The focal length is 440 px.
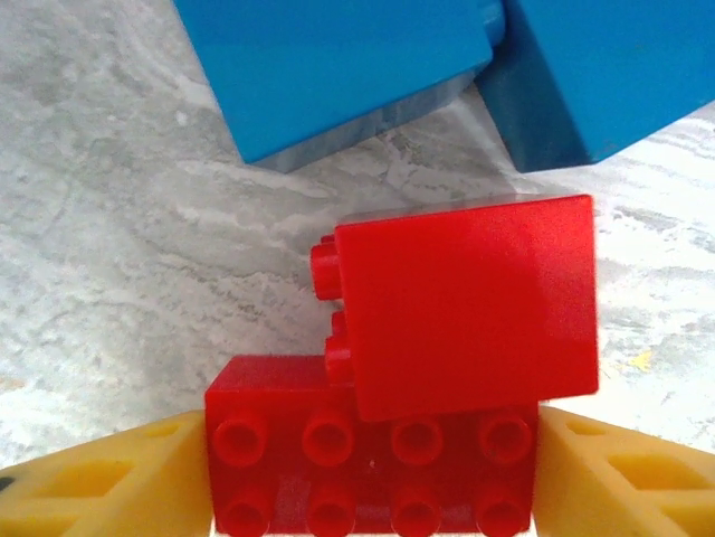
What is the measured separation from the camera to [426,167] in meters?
0.09

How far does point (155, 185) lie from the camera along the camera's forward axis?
0.09 metres

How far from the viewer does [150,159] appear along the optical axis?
9.3 centimetres

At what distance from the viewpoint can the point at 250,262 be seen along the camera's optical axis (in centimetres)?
9.7

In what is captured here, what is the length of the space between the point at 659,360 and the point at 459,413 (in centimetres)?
5.5

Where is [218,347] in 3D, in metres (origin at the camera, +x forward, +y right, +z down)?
(0.100, -0.033, 0.018)

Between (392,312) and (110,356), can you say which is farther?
(110,356)

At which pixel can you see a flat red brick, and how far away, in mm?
[369,449], 83 mm

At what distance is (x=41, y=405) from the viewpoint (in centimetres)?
10.3

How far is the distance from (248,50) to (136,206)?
2.00 inches

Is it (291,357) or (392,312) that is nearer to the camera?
(392,312)

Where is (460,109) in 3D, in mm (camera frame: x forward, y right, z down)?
(91, 20, -33)

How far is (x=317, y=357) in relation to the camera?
0.10m

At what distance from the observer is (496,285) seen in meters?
0.07

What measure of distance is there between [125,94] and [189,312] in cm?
4.8

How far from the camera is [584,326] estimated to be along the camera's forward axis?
0.218 ft
